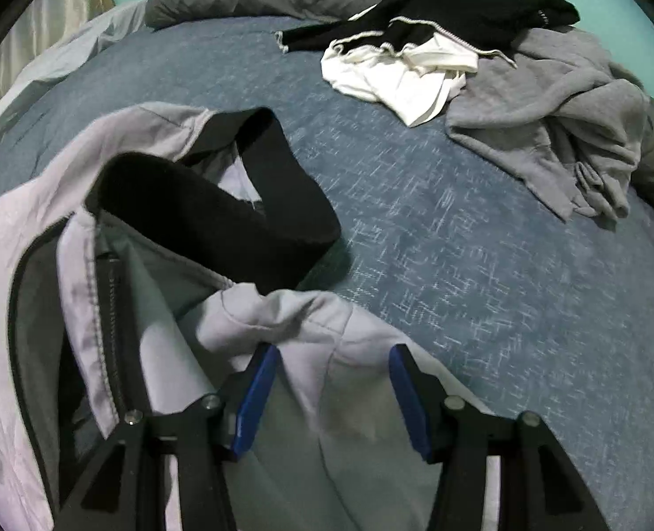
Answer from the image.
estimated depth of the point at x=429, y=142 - 21.4 centimetres
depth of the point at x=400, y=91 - 22.7 centimetres
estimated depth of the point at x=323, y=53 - 31.5 centimetres
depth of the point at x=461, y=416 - 6.1 centimetres
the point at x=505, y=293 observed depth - 14.3 centimetres
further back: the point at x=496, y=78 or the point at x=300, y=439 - the point at x=496, y=78
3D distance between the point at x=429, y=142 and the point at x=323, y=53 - 25.1 centimetres
